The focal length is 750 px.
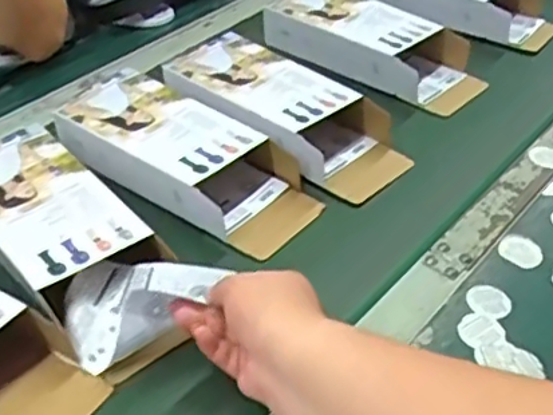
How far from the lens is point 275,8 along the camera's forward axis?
2.691ft

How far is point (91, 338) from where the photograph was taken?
537 mm

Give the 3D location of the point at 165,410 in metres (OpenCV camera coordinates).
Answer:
(-0.075, 0.137, 0.506)

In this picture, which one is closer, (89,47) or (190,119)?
(190,119)

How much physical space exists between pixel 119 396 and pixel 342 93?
1.120ft

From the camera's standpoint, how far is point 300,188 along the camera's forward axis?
2.190 ft

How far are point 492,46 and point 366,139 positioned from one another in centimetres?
23.6

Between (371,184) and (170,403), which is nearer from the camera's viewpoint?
(170,403)

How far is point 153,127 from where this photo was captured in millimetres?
658

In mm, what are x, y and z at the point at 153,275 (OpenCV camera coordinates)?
(-90, 50, 547)

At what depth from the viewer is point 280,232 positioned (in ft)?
2.104

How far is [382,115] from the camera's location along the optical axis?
0.691 m

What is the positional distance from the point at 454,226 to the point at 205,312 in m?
0.245

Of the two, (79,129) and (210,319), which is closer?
(210,319)

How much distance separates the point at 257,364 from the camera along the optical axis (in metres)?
0.430

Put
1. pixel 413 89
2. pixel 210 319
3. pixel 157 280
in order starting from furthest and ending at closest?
pixel 413 89, pixel 157 280, pixel 210 319

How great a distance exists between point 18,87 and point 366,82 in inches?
14.58

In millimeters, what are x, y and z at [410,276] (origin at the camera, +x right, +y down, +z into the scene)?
(106, 54, 589)

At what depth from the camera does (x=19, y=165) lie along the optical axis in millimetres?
615

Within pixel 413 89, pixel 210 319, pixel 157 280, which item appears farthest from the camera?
pixel 413 89

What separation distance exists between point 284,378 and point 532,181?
359 mm

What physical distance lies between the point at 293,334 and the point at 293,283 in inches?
2.48

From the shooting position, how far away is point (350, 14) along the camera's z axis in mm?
793
